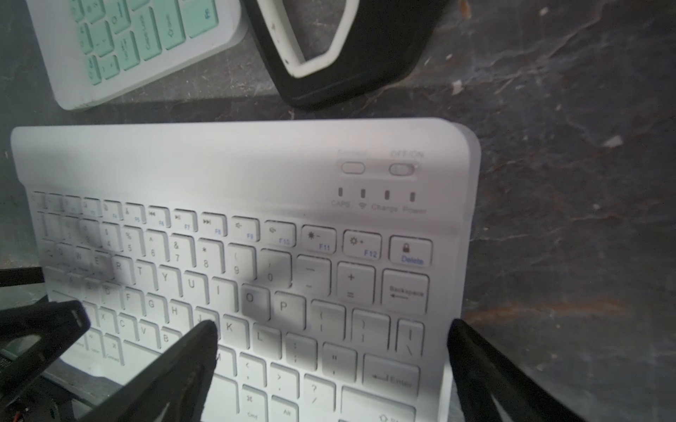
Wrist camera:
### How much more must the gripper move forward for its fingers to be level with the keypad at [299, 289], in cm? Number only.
1.2

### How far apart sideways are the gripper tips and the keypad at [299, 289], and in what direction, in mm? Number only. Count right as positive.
-15

